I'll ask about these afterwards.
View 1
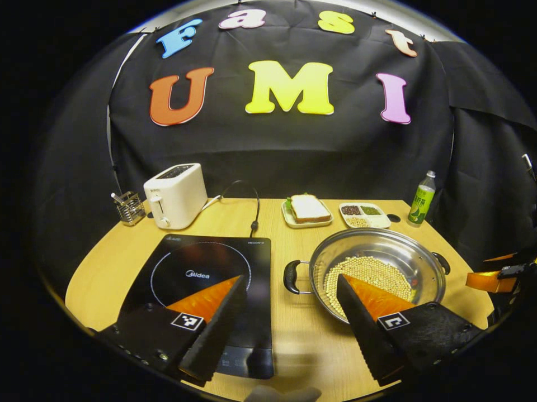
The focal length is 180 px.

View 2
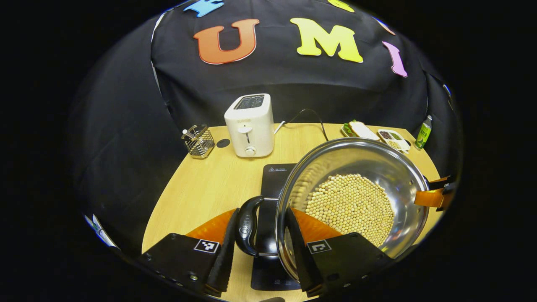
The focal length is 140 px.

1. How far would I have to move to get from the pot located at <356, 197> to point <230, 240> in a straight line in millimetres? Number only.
191
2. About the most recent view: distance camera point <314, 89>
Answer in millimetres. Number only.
484
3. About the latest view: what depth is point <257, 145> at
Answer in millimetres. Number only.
345
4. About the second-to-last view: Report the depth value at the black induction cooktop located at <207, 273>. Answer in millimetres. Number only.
269
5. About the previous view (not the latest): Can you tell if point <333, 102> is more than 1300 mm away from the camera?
No
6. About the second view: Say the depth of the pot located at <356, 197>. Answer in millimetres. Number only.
168
